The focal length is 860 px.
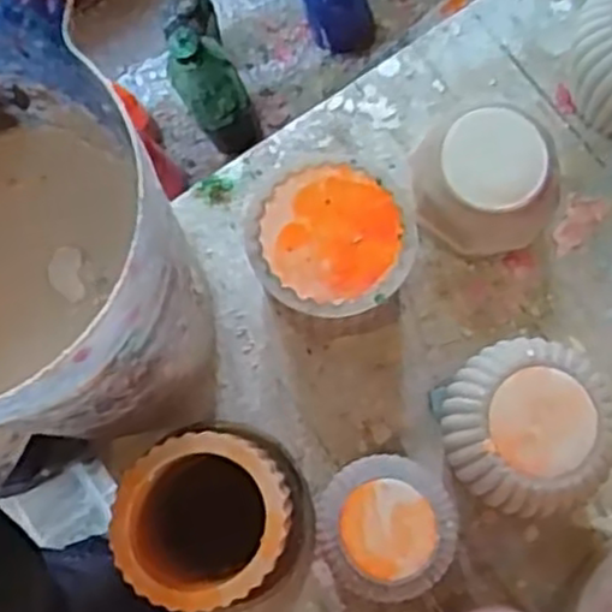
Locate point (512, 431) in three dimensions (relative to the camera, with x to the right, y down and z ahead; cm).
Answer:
(10.9, 6.6, 45.4)

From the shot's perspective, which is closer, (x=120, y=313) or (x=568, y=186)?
(x=120, y=313)

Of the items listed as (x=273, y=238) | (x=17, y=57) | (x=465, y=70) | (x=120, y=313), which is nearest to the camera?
(x=120, y=313)

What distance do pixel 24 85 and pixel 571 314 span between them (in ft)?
1.171

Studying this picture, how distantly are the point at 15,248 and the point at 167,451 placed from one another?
125 millimetres

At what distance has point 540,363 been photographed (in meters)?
0.462

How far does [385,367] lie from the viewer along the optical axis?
551mm

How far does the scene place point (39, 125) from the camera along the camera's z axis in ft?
1.406

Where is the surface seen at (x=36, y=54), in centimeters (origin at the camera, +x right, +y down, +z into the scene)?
(-11.2, -10.5, 36.2)

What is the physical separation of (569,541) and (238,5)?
2.412 feet

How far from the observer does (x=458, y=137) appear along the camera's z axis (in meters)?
0.505

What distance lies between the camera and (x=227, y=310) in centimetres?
56.1

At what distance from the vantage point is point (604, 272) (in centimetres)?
56.0

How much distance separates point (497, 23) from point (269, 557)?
0.394m

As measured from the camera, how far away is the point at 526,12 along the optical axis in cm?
60.1

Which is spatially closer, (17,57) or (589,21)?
(17,57)

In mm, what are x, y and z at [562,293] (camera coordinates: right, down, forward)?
(167, -8, 558)

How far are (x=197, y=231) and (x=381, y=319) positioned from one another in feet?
0.443

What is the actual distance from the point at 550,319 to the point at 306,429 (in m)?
0.173

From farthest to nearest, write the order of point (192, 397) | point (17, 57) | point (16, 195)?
point (192, 397)
point (16, 195)
point (17, 57)

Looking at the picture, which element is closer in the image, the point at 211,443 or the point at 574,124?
the point at 211,443

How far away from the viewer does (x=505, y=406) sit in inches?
17.96

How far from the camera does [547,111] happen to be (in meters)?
0.582
